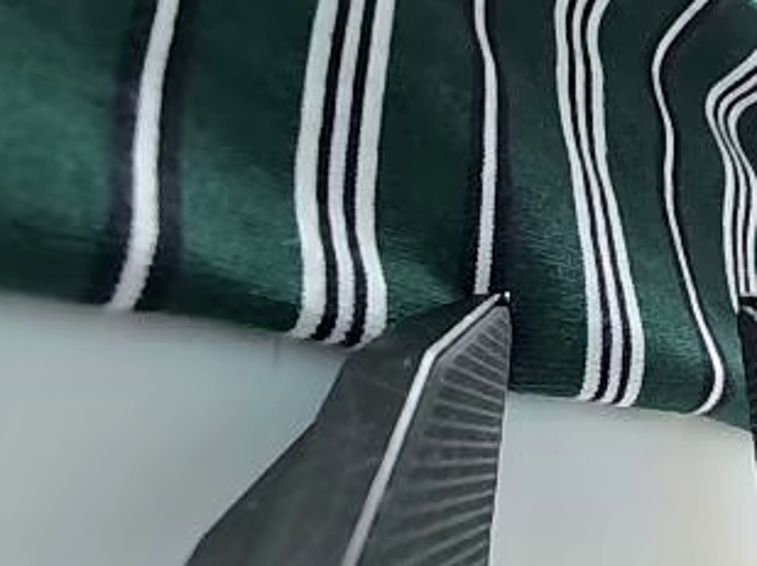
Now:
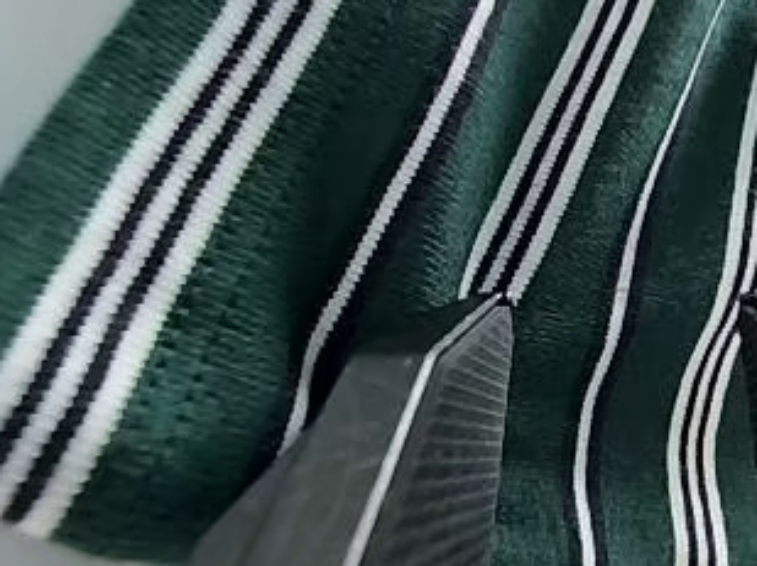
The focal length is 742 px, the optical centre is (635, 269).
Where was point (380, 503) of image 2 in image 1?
on the gripper
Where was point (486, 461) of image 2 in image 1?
on the gripper
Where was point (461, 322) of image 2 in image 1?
on the gripper
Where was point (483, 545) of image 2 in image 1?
on the gripper
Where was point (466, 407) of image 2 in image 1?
on the gripper
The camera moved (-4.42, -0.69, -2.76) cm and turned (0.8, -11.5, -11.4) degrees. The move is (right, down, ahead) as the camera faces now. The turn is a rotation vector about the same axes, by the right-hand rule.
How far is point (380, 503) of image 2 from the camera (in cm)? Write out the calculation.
Same point in image 1: it moves with the camera, so can't triangulate
Estimated depth ≈ 5.9 cm
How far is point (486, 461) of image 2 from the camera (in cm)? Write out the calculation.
Same point in image 1: it moves with the camera, so can't triangulate
Estimated depth ≈ 8.3 cm
